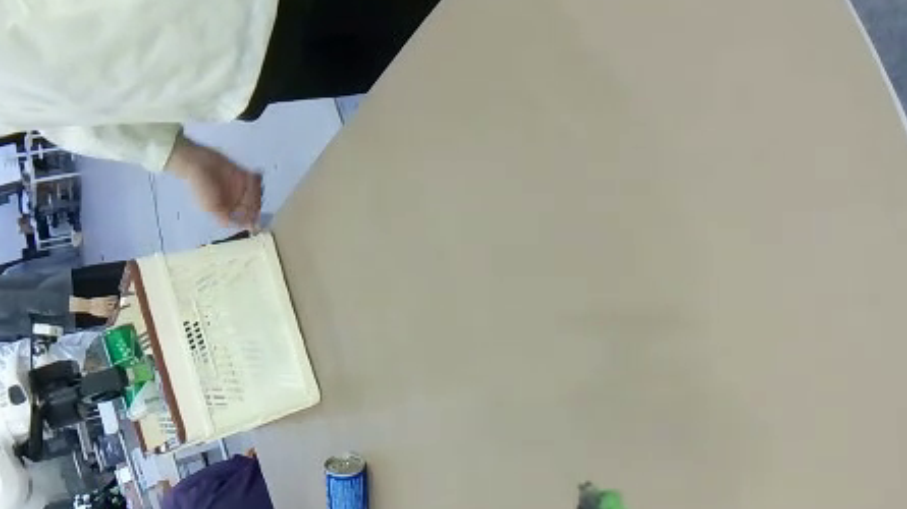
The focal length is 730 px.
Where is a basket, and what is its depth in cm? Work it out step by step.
Pixel: (221, 310)
Opposite edges: (200, 250), (254, 429)
Size in pixels = √((254 − 200)² + (429 − 250)²) = 187 px
Physical size ≈ 25.6 cm
Depth = focal length × physical size ÷ size in pixels = 730 × 25.6 ÷ 187 = 99.9 cm
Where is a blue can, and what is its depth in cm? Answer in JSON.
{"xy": [347, 473], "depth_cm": 90.7}
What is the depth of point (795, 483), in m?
0.402
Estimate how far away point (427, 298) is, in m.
0.722
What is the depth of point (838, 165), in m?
0.338
